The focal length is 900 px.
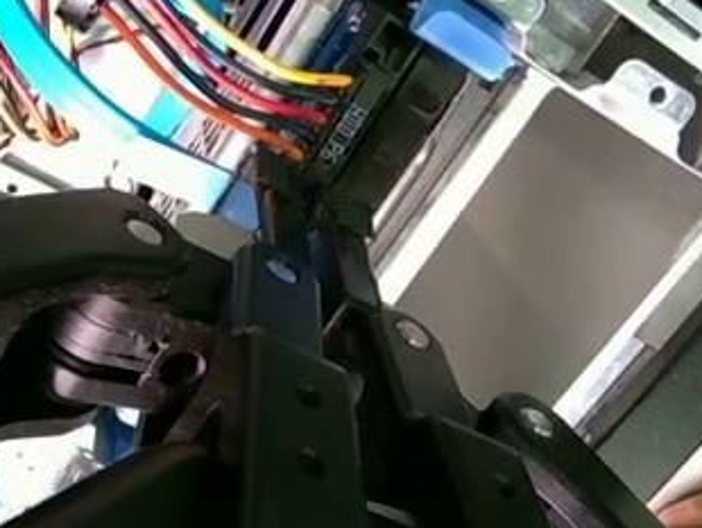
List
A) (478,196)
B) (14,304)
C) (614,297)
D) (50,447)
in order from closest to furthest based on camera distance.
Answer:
(14,304) → (614,297) → (478,196) → (50,447)

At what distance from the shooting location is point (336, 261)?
0.141 m

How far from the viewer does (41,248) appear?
0.095 m

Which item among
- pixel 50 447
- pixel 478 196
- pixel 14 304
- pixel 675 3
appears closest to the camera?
pixel 14 304

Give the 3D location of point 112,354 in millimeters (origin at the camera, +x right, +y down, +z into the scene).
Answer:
(-30, 11, 109)

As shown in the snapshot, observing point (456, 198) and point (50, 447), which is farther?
point (50, 447)

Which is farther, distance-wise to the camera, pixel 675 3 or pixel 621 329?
pixel 621 329

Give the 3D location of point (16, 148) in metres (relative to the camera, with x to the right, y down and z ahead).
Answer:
(-0.113, -0.039, 0.293)

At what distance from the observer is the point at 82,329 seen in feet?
0.348

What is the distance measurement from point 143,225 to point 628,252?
133 mm

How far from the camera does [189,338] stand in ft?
0.365

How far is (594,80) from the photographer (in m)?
0.164

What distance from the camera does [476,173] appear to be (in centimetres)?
17.1

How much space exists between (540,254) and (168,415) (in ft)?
0.515

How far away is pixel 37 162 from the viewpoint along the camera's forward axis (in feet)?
0.979

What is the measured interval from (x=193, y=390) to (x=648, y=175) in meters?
0.143

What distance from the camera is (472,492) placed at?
0.093 m

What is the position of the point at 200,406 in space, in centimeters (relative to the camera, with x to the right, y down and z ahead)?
(-1.7, 1.6, 9.9)

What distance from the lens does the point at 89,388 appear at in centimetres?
11.0

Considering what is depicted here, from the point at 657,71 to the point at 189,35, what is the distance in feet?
0.269

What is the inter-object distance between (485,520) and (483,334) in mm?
168

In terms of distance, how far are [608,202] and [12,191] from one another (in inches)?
7.65

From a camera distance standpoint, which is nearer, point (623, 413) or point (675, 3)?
point (675, 3)
